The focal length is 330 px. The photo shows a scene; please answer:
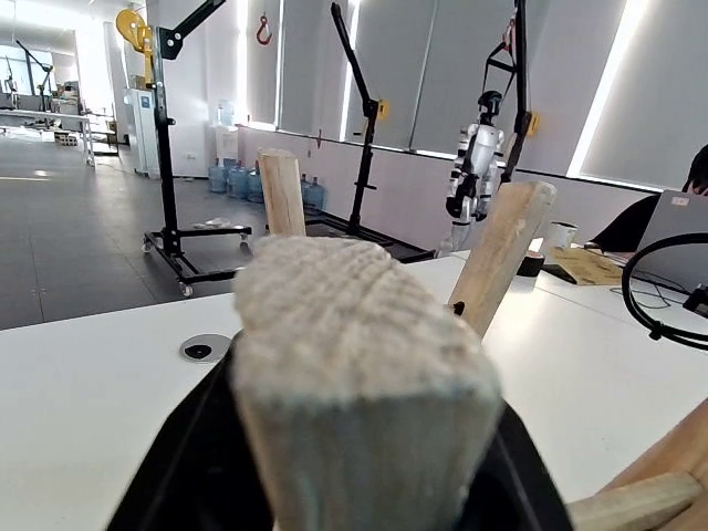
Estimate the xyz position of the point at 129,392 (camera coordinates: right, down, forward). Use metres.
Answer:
(-0.200, 0.092, 0.299)

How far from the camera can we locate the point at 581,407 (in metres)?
0.371

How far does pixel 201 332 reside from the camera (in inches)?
15.23

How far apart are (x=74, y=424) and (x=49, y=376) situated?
0.232ft

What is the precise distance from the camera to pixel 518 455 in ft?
0.201

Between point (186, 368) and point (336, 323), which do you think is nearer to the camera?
point (336, 323)

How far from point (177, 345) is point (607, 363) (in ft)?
1.799

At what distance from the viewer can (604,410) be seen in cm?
37.1

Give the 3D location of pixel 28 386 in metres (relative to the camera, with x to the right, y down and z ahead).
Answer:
(-0.281, 0.084, 0.285)

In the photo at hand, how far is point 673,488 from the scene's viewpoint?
0.117 metres

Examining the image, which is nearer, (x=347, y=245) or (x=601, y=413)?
(x=347, y=245)

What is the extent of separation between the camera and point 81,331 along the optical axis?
357 mm

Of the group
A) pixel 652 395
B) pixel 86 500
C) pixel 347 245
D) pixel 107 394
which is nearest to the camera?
pixel 347 245

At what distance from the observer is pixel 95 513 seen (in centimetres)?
20.6

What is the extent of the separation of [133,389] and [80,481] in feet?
0.291

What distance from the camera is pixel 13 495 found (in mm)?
205

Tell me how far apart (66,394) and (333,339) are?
0.341 meters

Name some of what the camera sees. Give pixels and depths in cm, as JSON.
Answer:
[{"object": "round grommet", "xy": [207, 350], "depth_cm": 36.3}]
